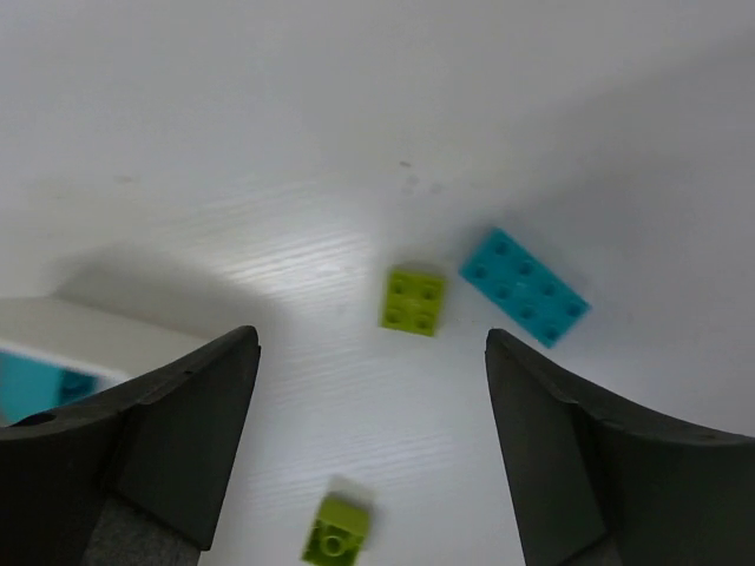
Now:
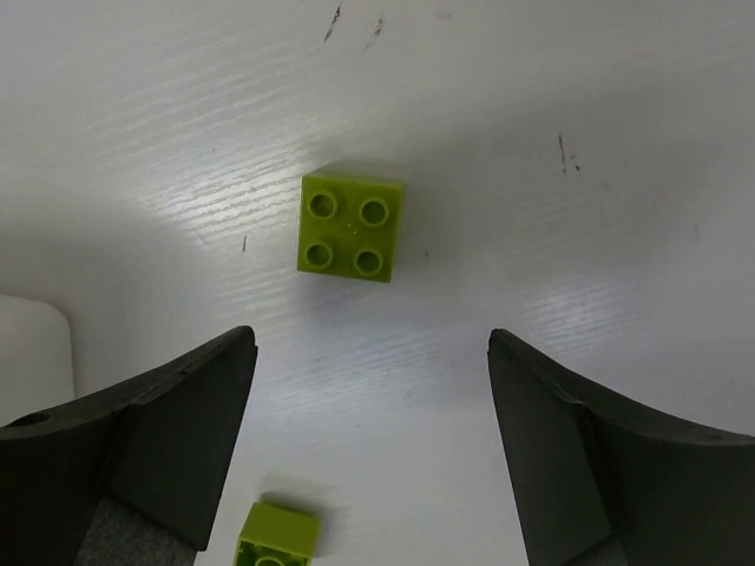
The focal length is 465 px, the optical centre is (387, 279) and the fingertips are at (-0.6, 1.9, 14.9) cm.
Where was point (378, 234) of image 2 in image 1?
[430, 306]
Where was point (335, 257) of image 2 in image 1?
[403, 319]
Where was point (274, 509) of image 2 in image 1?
[337, 503]
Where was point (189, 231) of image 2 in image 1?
[301, 300]
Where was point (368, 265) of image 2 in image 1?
[422, 325]
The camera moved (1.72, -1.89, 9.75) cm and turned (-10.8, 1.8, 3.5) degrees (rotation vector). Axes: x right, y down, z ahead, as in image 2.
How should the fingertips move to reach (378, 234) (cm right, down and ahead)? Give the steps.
Match in image 1: (430, 306)
Lens distortion: small
With the camera's turn undone = (430, 306) rotated by (10.8, -1.8, -3.5) degrees = (414, 216)
Disparity in x = 414 - 378 = 36 px
Pixels from centre = 414 - 387 = 27 px
Depth = (focal length · move right - pixels from centre · move ahead) / disparity = (465 · 1.72 - 27 · 9.75) / 36 = (799.8 - 263.25) / 36 = 536.55 / 36 = 14.9 cm
Right of the camera = (x - centre x) · depth / focal length = (378 - 387) · 14.9 / 465 = -0.3 cm
Down from the camera = (y - centre y) · depth / focal length = (234 - 279) · 14.9 / 465 = -1.4 cm
Offset = (right, down, depth) - fingertips = (-0.3, -1.4, 14.9) - (-0.6, 1.9, 14.9) = (0.3, -3.3, 0.0) cm
Is that point where the fingertips would close? no
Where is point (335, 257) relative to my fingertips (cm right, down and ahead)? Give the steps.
Match in image 1: (403, 319)
Lens distortion: small
With the camera's turn undone = (403, 319) rotated by (10.8, -1.8, -3.5) degrees = (388, 231)
Disparity in x = 388 - 335 = 53 px
Pixels from centre = 388 - 387 = 1 px
Depth = (focal length · move right - pixels from centre · move ahead) / disparity = (465 · 1.72 - 1 · 9.75) / 53 = (799.8 - 9.75) / 53 = 790.05 / 53 = 14.9 cm
Right of the camera = (x - centre x) · depth / focal length = (335 - 387) · 14.9 / 465 = -1.7 cm
Down from the camera = (y - centre y) · depth / focal length = (257 - 279) · 14.9 / 465 = -0.7 cm
Offset = (right, down, depth) - fingertips = (-1.7, -0.7, 14.9) - (-0.6, 1.9, 14.9) = (-1.1, -2.6, 0.0) cm
Is that point where the fingertips would close? no
